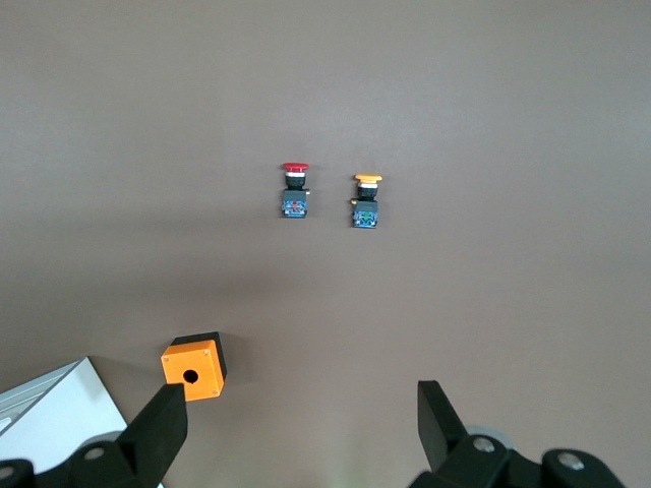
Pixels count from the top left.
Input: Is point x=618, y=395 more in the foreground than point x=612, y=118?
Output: no
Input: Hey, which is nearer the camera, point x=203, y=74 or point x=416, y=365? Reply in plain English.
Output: Point x=203, y=74 is closer to the camera.
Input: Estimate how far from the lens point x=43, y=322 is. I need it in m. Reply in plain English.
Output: It's 0.606 m away.
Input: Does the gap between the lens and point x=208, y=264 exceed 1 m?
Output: no
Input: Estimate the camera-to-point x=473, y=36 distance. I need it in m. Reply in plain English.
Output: The depth is 0.558 m.
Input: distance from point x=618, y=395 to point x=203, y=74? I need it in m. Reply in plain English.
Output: Close to 0.865 m.
